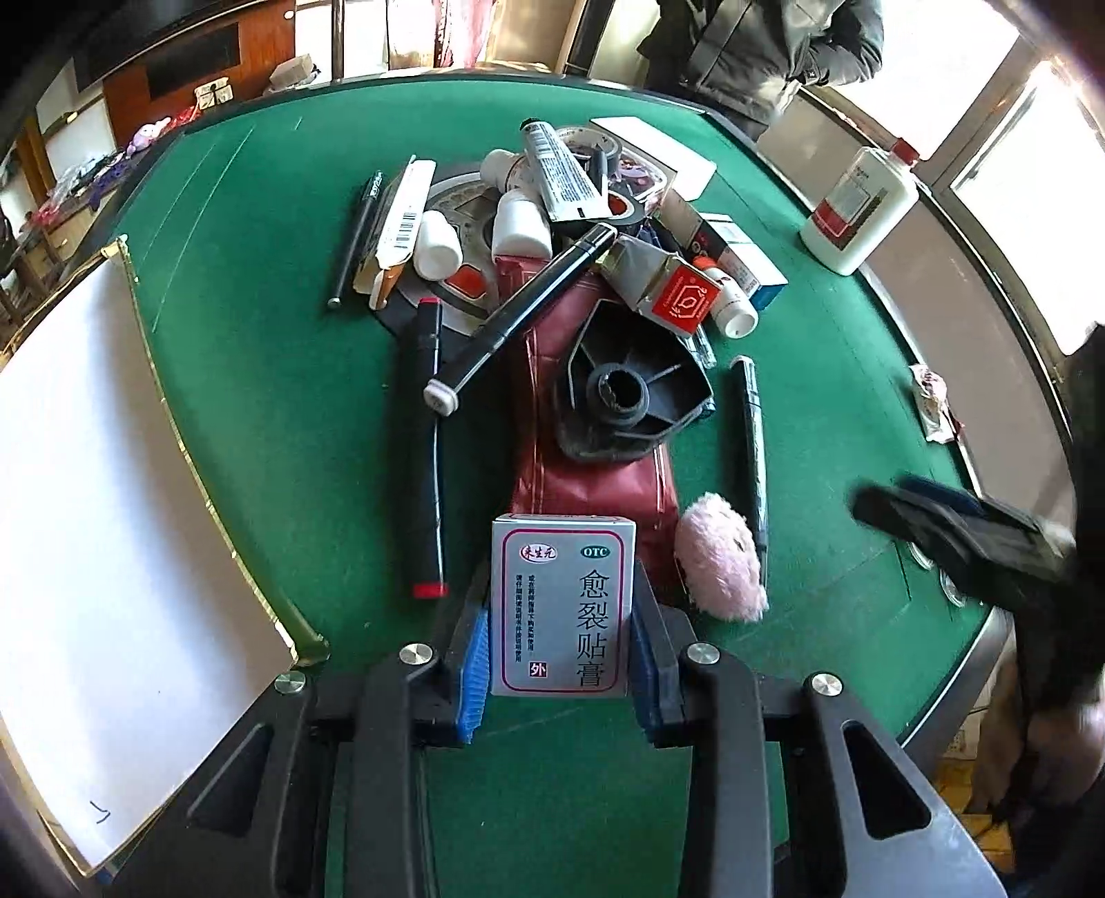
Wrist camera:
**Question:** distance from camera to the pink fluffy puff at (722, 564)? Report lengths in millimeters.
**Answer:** Approximately 153 mm.

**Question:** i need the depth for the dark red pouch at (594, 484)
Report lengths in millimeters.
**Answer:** Approximately 168 mm.

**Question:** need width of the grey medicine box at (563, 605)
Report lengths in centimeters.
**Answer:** Approximately 3.3 cm.

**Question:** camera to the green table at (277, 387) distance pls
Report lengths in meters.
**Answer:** Approximately 0.178 m.

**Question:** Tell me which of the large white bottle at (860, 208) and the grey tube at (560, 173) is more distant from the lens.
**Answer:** The large white bottle.

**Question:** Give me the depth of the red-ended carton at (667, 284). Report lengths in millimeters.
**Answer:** Approximately 153 mm.

